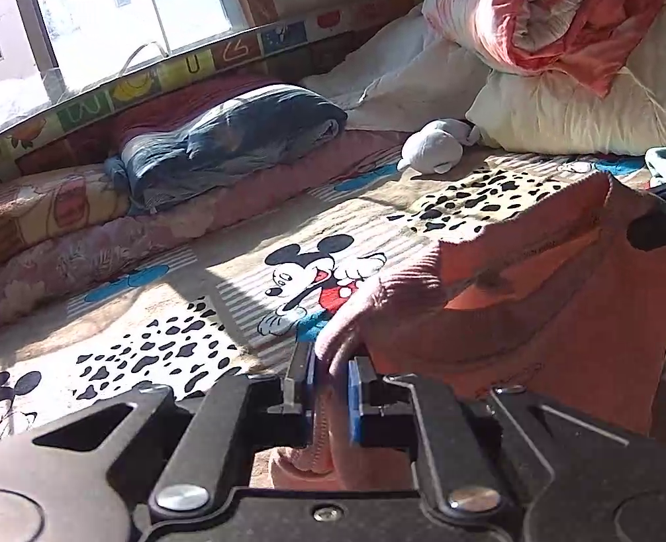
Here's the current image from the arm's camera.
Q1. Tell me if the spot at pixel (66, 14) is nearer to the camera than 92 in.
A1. yes

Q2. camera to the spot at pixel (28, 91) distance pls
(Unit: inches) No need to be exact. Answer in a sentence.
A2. The camera sees the spot at pixel (28, 91) at a depth of 51 in.

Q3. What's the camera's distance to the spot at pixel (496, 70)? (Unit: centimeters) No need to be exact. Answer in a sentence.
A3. Measured from the camera, the spot at pixel (496, 70) is 106 cm away.

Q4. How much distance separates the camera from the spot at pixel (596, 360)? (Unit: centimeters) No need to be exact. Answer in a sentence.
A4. The spot at pixel (596, 360) appears at a camera distance of 19 cm.

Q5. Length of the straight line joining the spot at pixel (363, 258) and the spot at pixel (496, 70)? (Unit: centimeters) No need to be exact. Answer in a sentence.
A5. The 3D distance between the spot at pixel (363, 258) and the spot at pixel (496, 70) comes to 63 cm.

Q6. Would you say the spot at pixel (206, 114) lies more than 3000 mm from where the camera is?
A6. no

